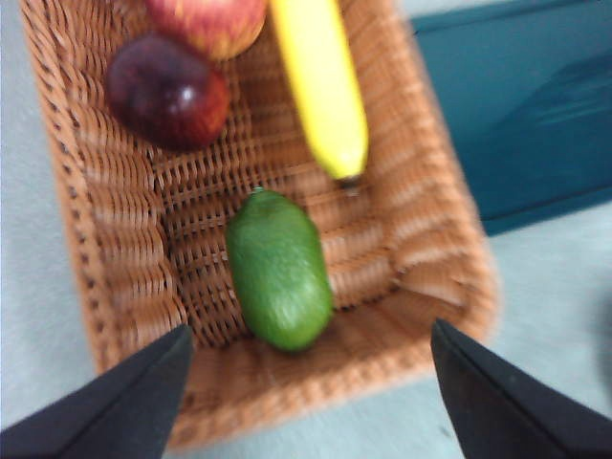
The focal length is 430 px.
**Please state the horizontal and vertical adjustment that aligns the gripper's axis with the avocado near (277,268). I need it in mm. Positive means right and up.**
-18, -21

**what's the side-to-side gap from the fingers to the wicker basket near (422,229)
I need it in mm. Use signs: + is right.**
61

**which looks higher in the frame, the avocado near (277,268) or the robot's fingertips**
the avocado near (277,268)

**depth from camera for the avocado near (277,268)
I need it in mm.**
211

